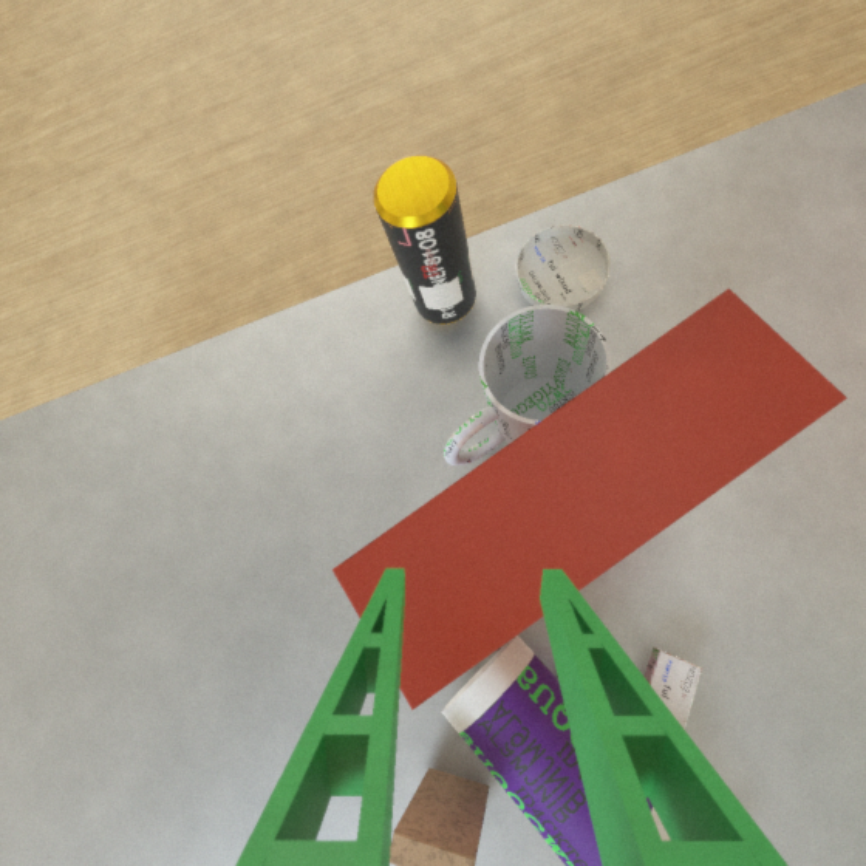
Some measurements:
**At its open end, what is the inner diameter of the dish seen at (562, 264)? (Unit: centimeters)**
7.2 cm.

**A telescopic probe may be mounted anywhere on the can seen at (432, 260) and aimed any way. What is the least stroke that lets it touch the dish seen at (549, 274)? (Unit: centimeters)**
3.4 cm.

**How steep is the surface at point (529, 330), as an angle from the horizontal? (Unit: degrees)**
89°.

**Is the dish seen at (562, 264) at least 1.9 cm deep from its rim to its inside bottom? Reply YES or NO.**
NO.

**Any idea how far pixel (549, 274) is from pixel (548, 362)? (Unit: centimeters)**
9.2 cm.

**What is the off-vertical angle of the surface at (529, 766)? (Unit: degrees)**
77°.

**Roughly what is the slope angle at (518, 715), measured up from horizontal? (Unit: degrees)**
11°.

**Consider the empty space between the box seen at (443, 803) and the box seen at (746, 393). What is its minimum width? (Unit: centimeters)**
8.6 cm.

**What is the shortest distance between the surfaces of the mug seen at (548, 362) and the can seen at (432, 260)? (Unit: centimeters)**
6.7 cm.

